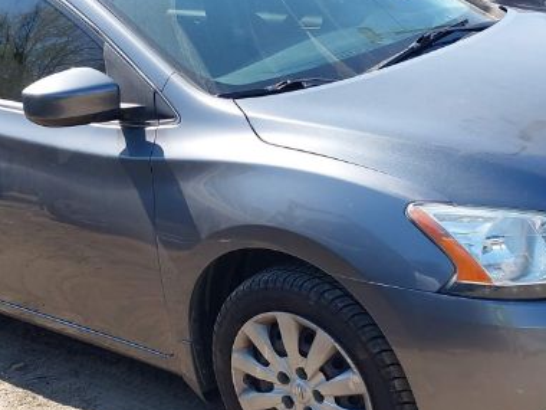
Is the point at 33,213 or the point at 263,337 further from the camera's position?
the point at 33,213

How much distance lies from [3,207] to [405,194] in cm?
172

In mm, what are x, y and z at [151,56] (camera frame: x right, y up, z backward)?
(-406, 493, -3304)

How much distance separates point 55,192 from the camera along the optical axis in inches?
138

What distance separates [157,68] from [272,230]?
0.77 meters

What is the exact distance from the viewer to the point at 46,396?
398 cm

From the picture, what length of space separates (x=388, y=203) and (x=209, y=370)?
99 centimetres

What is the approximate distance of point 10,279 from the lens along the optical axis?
12.7 ft

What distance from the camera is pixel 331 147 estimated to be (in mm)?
2851

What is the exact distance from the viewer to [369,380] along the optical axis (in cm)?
276

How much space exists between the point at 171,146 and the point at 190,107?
0.14 meters

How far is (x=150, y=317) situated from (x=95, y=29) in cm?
101

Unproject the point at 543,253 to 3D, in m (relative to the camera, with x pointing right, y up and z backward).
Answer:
(0.69, -0.13, -2.56)

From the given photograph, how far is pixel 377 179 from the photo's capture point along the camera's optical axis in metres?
2.73

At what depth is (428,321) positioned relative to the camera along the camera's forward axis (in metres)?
2.60

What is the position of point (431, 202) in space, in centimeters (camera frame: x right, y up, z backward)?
(42, 1, -265)

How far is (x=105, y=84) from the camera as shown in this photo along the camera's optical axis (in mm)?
3149

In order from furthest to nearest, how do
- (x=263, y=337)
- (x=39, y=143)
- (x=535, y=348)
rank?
(x=39, y=143)
(x=263, y=337)
(x=535, y=348)

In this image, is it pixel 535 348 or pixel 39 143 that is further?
pixel 39 143

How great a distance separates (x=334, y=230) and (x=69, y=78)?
1.03 meters

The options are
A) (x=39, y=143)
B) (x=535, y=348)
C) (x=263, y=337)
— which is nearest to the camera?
(x=535, y=348)

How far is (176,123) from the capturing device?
3.19 meters

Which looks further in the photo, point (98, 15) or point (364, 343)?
point (98, 15)
